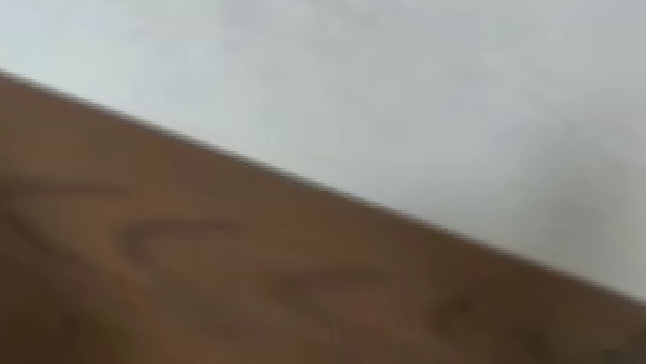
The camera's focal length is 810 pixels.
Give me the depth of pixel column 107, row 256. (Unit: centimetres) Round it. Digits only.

47

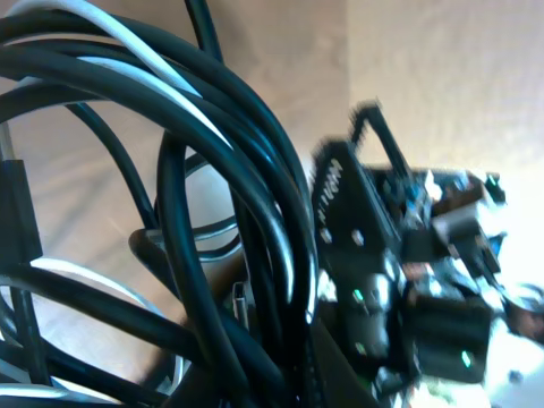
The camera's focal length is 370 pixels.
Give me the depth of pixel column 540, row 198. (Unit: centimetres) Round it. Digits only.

76

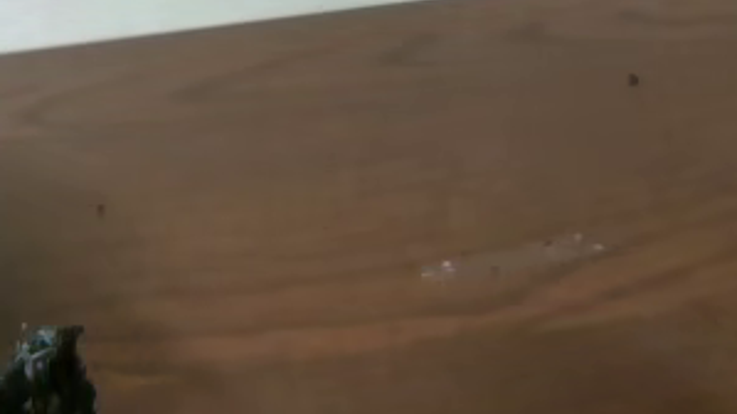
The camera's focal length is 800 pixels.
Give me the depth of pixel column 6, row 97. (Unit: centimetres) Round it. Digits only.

58

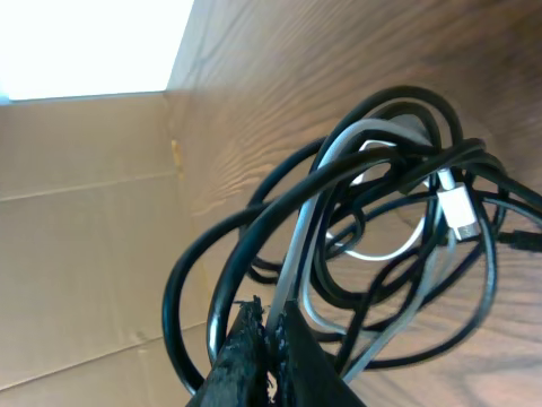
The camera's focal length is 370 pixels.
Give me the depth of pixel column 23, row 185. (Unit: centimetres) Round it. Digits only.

79

